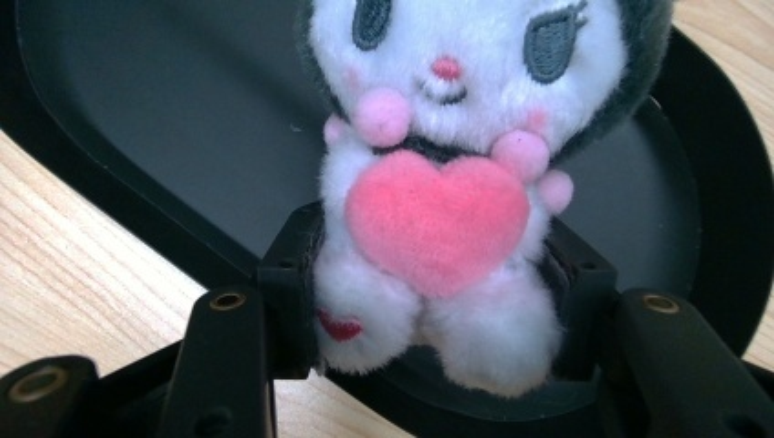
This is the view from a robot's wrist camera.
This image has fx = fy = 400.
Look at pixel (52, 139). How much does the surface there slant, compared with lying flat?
83°
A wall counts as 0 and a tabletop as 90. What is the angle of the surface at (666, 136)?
77°
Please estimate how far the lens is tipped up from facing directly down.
3°
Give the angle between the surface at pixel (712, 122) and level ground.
84°
